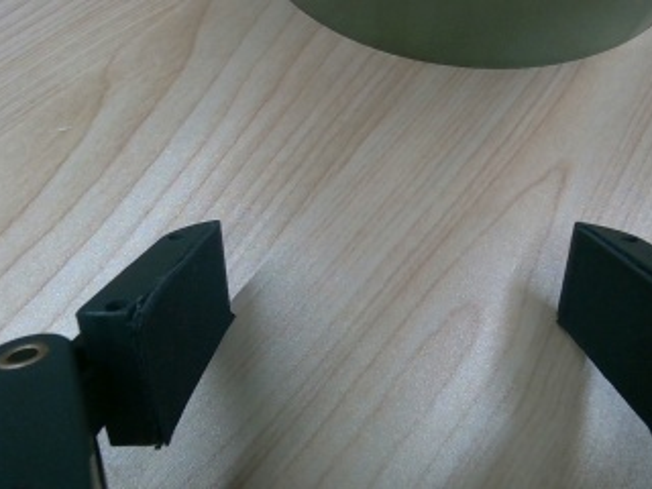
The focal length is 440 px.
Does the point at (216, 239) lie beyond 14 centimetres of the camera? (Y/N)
N

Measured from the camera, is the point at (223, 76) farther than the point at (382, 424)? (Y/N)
Y

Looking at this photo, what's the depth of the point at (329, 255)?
about 10.9 centimetres

